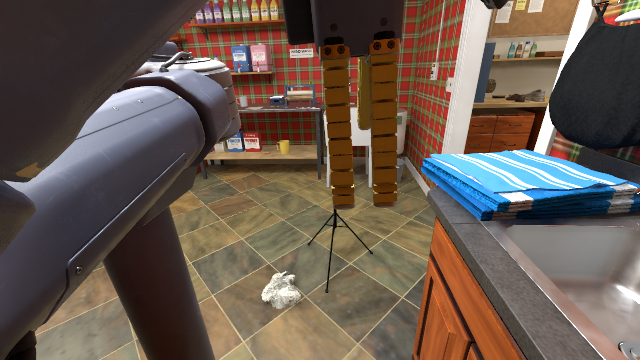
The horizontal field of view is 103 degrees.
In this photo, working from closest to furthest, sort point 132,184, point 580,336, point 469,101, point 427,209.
point 132,184 < point 580,336 < point 469,101 < point 427,209

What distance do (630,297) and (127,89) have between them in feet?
3.88

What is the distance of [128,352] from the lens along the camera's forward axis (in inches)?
52.61

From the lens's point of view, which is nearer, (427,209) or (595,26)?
(595,26)

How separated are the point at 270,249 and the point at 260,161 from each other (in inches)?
83.29

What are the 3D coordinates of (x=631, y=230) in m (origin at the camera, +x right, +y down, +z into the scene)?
(0.808, 0.131, 0.670)

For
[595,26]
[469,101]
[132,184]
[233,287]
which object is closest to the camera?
[132,184]

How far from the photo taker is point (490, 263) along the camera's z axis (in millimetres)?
570

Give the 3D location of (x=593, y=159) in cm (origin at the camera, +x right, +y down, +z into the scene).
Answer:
(99.8, -7.5, 94.2)

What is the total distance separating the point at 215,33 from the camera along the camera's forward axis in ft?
10.82

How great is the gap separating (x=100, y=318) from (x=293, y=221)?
1.45 metres

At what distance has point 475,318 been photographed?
0.61 meters

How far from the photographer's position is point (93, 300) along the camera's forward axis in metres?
1.65

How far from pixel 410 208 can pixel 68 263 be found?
2681 mm

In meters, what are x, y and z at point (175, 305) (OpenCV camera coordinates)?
(-0.348, 0.302, 0.622)

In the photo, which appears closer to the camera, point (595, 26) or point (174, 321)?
point (174, 321)

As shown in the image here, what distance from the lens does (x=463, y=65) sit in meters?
1.99

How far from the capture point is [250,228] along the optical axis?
235.0 centimetres

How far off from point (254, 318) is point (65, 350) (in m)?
0.97

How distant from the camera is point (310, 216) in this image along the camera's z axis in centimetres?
250.7

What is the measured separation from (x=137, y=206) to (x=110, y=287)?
216.3cm

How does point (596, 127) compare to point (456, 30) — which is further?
point (456, 30)

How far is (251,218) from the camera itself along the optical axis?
8.229 ft
